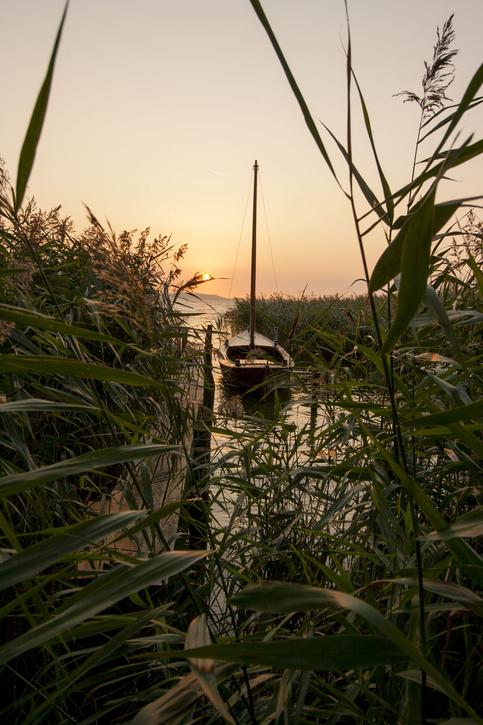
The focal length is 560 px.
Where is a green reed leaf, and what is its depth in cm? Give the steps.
Location: (308, 652)
Opposite edges: (184, 654), (404, 654)
Apparent size = 404 - 184 = 220 px
Real size ≈ 31.5 cm
Distance from the camera = focal length · real size / apparent size = 560 · 31.5 / 220 = 80.2 cm
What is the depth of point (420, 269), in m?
0.849
